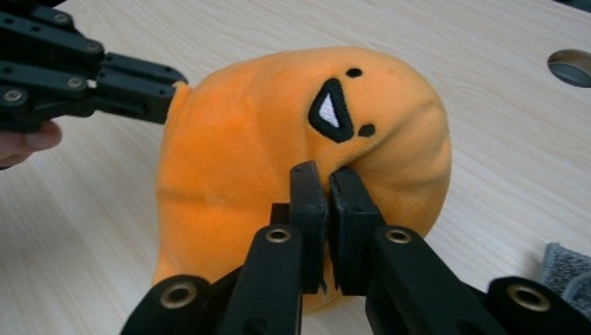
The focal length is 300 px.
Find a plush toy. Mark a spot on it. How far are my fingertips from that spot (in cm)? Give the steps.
Where the fingertips would meet: at (319, 185), depth ≈ 11.2 cm
Plush toy: at (333, 106), depth ≈ 9.3 cm
Ahead = object depth - fingertip depth = 9.3 - 11.2 = -1.9 cm
Right of the fingertips ≈ 0.3 cm
Down from the fingertips ≈ -2.5 cm
Distance = sqrt(ahead^2 + right^2 + down^2) = sqrt((-1.9)^2 + 0.3^2 + (-2.5)^2) = 3.2 cm
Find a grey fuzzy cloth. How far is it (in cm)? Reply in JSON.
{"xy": [565, 275], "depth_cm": 17.7}
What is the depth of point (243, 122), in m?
0.099
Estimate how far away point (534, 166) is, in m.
0.239
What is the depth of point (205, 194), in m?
0.101
